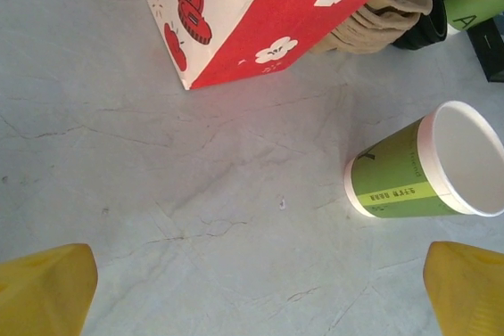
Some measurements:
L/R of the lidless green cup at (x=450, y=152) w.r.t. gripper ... Right.
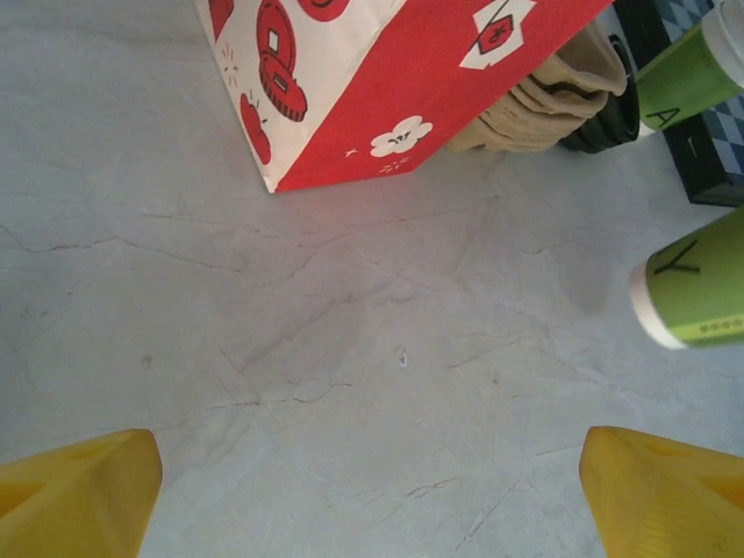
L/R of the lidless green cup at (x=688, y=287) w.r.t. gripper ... Right.
